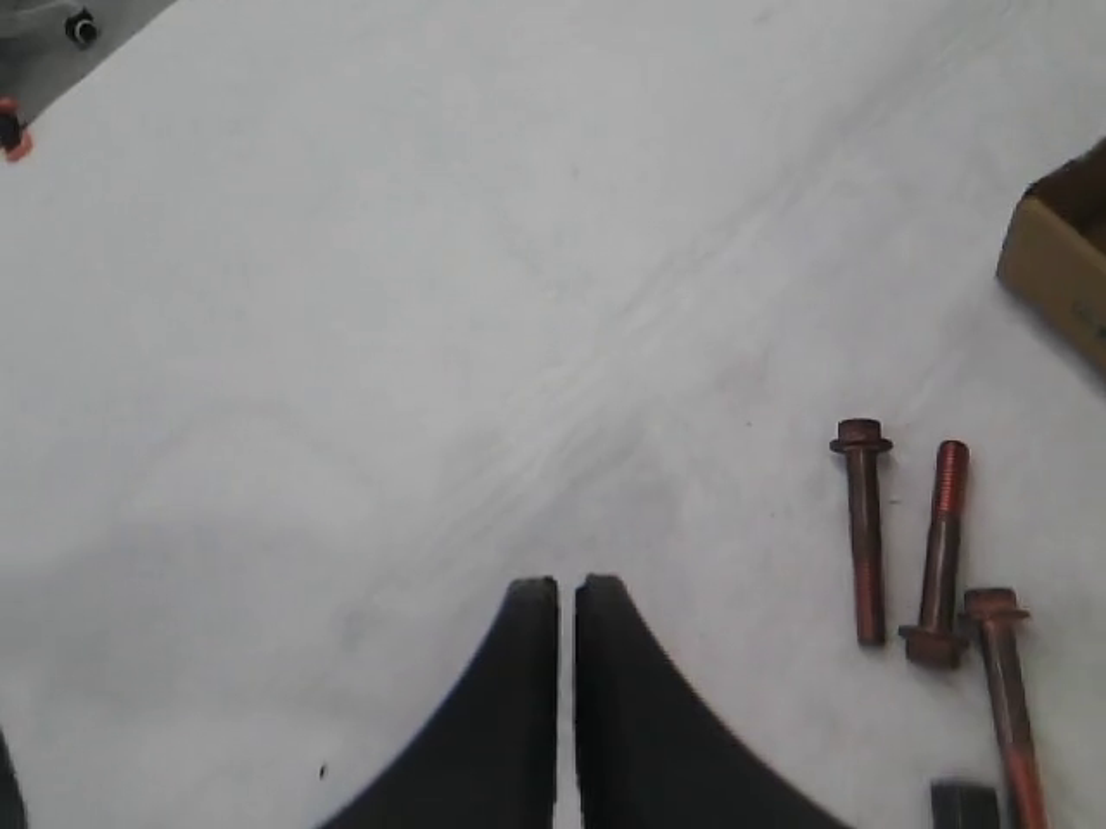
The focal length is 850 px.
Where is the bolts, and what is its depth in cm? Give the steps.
Pixel: (937, 551)
Endpoints: (931, 667), (935, 468)
Span in pixels = √((935 - 931)² + (667 - 468)²) = 199 px
Actual span ≈ 6.4 cm
Distance = focal length × actual span / span in pixels = 850 × 6.4 / 199 = 27.3 cm
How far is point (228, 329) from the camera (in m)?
0.418
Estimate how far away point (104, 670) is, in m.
0.361
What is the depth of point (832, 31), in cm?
38.0
